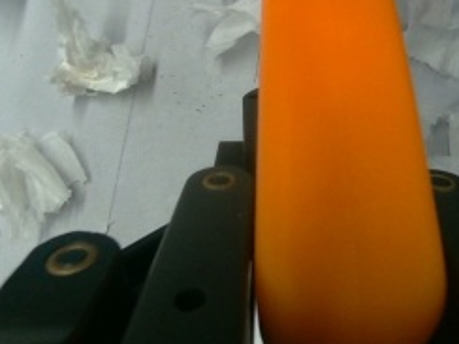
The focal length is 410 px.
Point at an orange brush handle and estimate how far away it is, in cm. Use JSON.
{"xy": [348, 247], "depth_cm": 6.3}
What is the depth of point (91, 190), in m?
0.184
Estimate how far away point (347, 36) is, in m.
0.079
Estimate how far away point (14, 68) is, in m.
0.193
